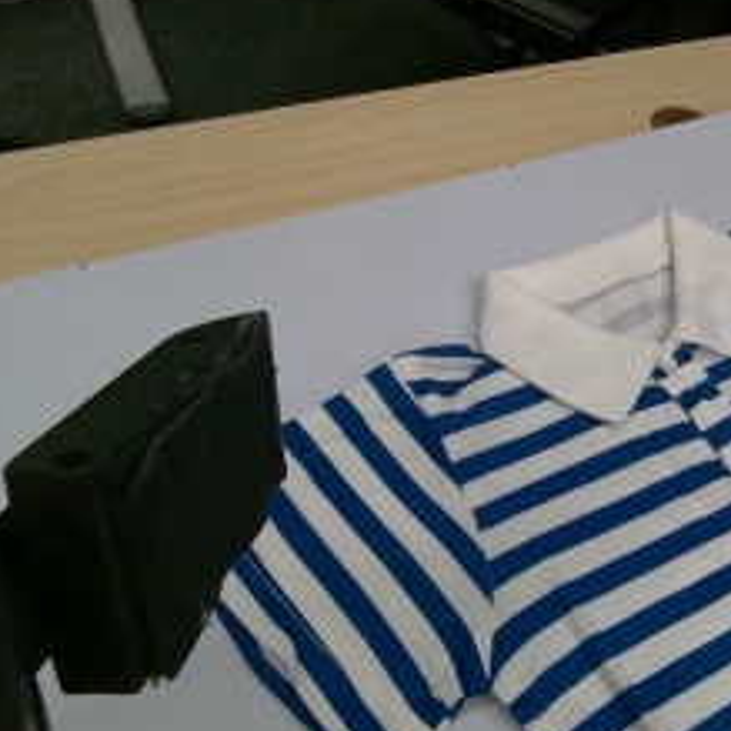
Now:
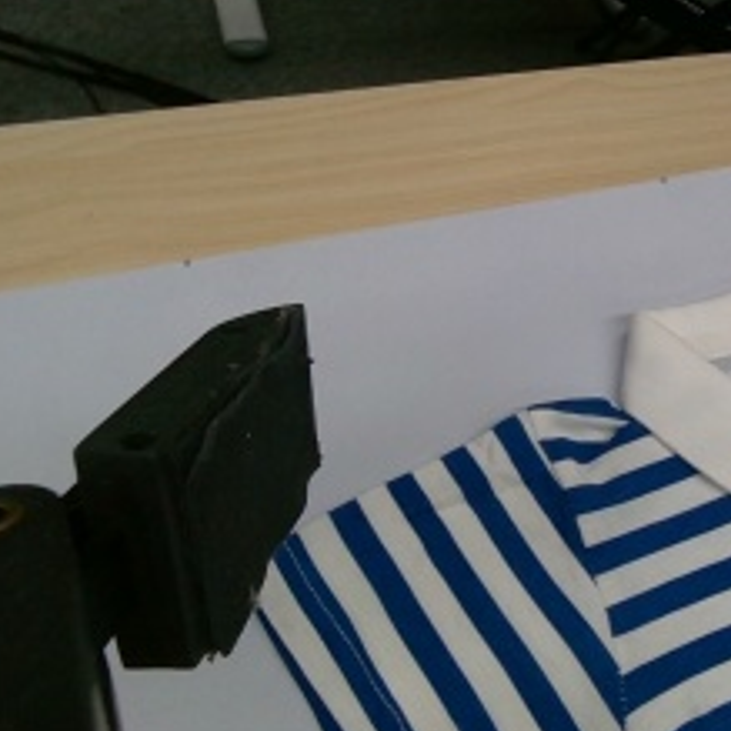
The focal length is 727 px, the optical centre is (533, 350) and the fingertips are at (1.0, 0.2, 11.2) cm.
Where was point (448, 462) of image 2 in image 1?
[328, 406]
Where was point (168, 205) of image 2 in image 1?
[63, 224]
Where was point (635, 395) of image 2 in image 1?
[491, 338]
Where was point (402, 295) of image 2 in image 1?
[279, 276]
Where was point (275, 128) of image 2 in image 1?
[160, 152]
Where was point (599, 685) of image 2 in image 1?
[468, 570]
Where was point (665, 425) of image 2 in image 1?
[518, 360]
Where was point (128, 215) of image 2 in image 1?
[25, 236]
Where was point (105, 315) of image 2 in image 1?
[6, 315]
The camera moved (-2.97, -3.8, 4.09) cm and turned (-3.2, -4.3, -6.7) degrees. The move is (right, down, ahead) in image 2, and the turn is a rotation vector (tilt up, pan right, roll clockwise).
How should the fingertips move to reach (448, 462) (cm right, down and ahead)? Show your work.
In image 1: (328, 406)
Lens distortion: small
With the camera's turn undone = (328, 406) rotated by (3.2, 4.3, 6.7) degrees = (383, 344)
Shift in y = 344 - 462 = -118 px
Pixels from centre = 344 - 350 = -6 px
Depth = (focal length * move down - pixels from centre * move ahead) / shift = (727 * (-3.8) - (-6) * 4.09) / (-118) = (-2762.6 - (-24.54)) / (-118) = -2738.06 / (-118) = 23.2 cm
Right of the camera = (x - centre x) * depth / focal length = (448 - 533) * 23.2 / 727 = -2.7 cm
Down from the camera = (y - centre y) * depth / focal length = (462 - 350) * 23.2 / 727 = 3.6 cm
From the fingertips = (right, down, depth) - fingertips = (-2.7, 3.6, 23.2) - (1.0, 0.2, 11.2) = (-3.7, 3.4, 12.0) cm
Between the fingers? no
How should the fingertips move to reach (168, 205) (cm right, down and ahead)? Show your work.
In image 1: (63, 224)
Lens distortion: small
With the camera's turn undone = (63, 224) rotated by (3.2, 4.3, 6.7) degrees = (151, 139)
Shift in y = 139 - 205 = -66 px
Pixels from centre = 139 - 350 = -211 px
Depth = (focal length * move down - pixels from centre * move ahead) / shift = (727 * (-3.8) - (-211) * 4.09) / (-66) = (-2762.6 - (-862.99)) / (-66) = -1899.61 / (-66) = 28.8 cm
Right of the camera: about -14.6 cm
Down from the camera: about -5.8 cm
From the fingertips = (right, down, depth) - fingertips = (-14.6, -5.8, 28.8) - (1.0, 0.2, 11.2) = (-15.6, -6.0, 17.6) cm
Between the fingers? no
